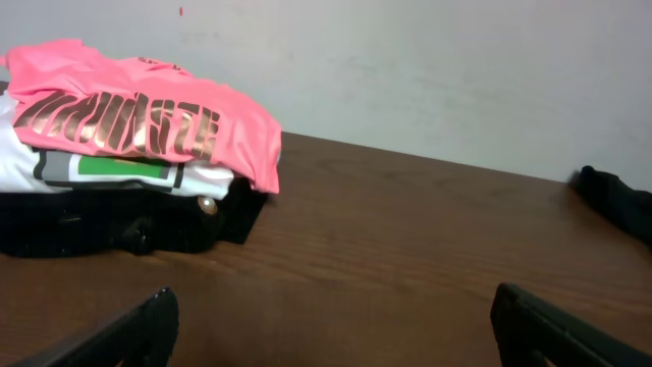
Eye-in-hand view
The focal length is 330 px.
Left or right of the gripper: the pink shirt located at (x=143, y=107)? Return JSON.
Answer:
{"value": "left"}
In gripper-forward terms, how far away is the pink shirt located at (x=143, y=107) from the tips (m)? Return JSON.
Answer:
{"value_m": 0.228}
